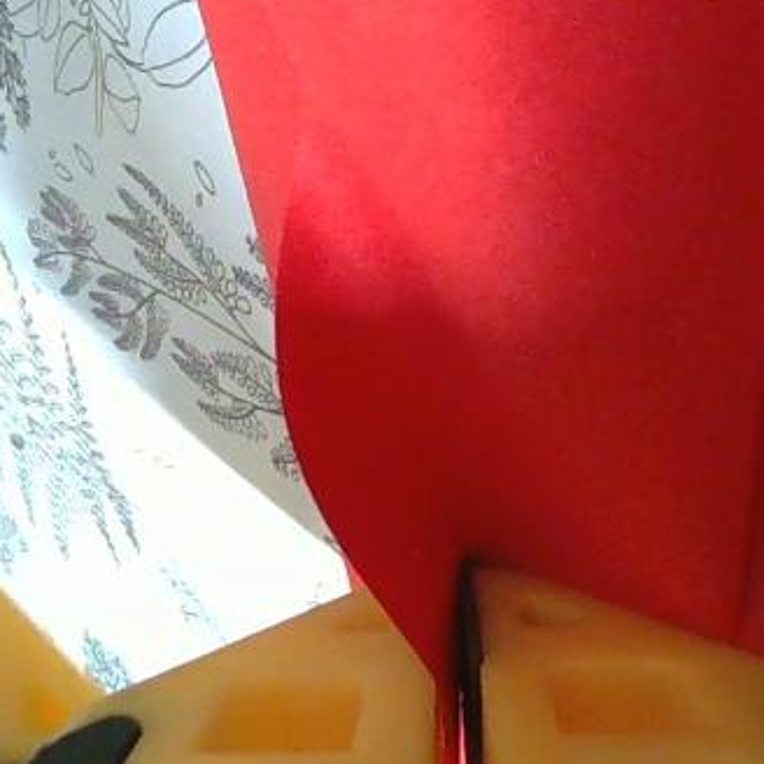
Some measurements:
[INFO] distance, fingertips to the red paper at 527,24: 6 centimetres.
